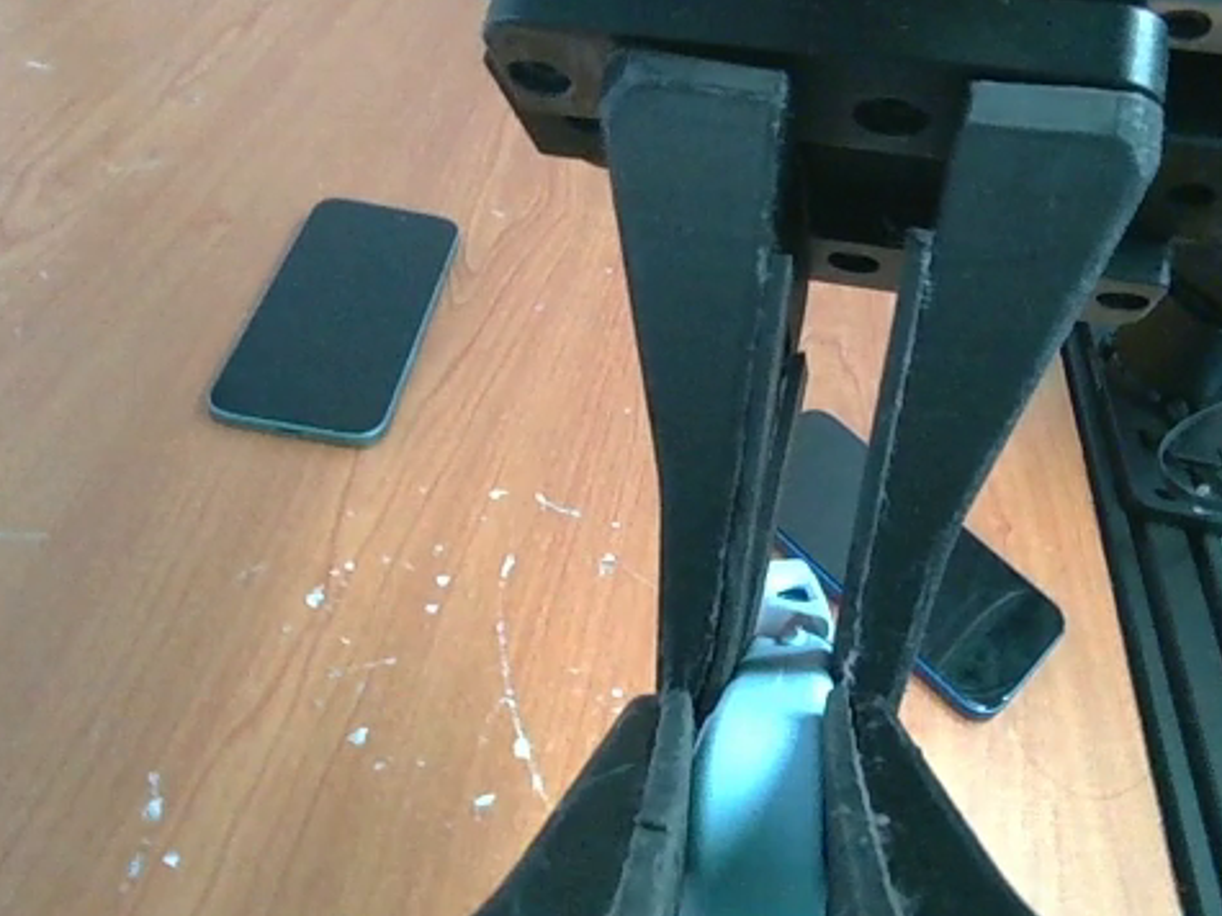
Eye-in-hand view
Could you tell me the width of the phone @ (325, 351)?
The phone @ (325, 351): about 7.3 cm.
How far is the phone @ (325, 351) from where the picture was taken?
43.0 cm.
